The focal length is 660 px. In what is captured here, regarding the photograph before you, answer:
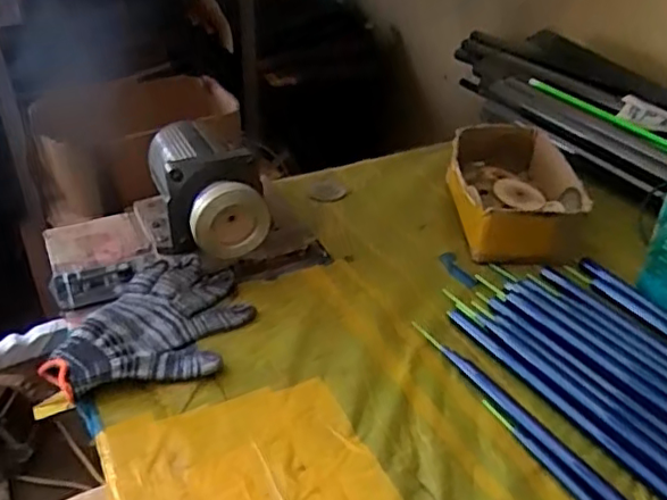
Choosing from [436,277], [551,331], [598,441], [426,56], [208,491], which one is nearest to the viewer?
[208,491]

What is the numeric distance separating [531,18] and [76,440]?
3.980 ft

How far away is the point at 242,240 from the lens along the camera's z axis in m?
0.624

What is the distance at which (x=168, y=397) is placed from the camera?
524mm

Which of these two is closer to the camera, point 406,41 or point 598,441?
point 598,441

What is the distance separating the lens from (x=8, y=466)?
123.7 centimetres

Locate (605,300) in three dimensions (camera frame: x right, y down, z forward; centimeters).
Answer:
(26.1, 4.9, 63.5)

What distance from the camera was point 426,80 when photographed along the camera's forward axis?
1405 mm

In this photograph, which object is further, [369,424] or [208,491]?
[369,424]

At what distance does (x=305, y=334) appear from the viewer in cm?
58.7

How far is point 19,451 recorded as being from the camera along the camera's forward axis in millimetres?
1242

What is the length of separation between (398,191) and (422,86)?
0.704 m

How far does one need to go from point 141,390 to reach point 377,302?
0.230 meters

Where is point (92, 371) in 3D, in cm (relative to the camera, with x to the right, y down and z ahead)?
(-19.0, 9.5, 51.9)

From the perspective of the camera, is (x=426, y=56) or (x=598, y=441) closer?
(x=598, y=441)

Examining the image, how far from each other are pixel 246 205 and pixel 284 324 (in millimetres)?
117

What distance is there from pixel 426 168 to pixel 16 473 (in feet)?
3.155

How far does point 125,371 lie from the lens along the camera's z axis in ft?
1.733

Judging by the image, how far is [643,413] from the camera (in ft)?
1.724

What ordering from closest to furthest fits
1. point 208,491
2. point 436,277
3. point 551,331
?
point 208,491
point 551,331
point 436,277

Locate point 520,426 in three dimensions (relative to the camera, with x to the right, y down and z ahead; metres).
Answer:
(0.147, 0.138, 0.517)

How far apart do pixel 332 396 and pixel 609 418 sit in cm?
22.0

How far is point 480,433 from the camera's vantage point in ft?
1.660
